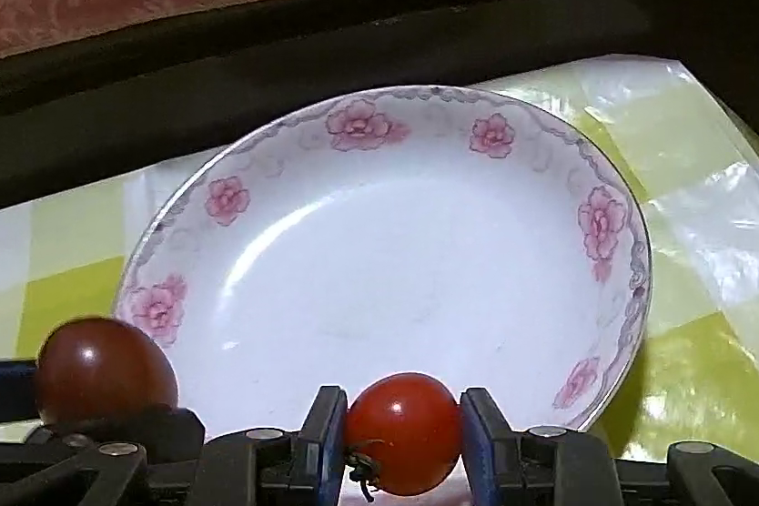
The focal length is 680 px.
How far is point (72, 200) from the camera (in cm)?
31.3
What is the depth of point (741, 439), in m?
0.184
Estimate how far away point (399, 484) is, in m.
0.133
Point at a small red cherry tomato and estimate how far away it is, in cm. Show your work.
Location: (403, 432)
Edge pixels: (403, 372), (403, 497)
Apparent size = 497 - 372 = 125 px
Real size ≈ 2.6 cm
Depth = focal length · real size / apparent size = 680 · 2.6 / 125 = 14.1 cm
